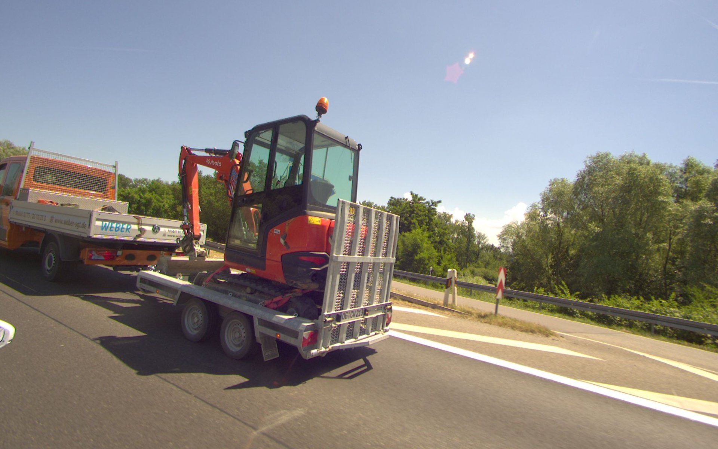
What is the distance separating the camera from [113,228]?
17.9 feet

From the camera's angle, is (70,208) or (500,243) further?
(500,243)

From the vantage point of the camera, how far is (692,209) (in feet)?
81.1

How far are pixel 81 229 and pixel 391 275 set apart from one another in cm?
544

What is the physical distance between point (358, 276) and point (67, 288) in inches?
224

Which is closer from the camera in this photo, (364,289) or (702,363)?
(364,289)

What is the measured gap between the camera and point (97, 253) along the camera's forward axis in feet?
19.0

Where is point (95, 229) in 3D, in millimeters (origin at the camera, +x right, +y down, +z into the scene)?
(-4089, -70, 5703)

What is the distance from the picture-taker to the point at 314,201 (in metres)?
3.93

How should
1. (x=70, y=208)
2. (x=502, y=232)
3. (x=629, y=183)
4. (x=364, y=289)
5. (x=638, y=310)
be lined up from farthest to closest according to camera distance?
(x=502, y=232) → (x=629, y=183) → (x=638, y=310) → (x=70, y=208) → (x=364, y=289)

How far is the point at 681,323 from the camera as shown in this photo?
1187 cm

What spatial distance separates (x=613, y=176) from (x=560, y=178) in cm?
890

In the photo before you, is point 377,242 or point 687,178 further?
point 687,178

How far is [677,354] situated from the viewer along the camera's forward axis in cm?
843

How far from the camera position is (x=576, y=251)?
3859cm

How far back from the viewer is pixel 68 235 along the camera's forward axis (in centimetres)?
621

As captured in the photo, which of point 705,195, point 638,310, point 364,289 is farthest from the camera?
point 705,195

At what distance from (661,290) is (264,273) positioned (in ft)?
115

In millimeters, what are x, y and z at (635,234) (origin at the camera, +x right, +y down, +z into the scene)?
(21996, -9, 29490)

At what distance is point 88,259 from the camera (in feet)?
19.4

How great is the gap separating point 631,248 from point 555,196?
859 centimetres

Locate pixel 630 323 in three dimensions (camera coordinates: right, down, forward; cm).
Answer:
(1051, 334, 1439)

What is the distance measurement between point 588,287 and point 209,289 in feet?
130
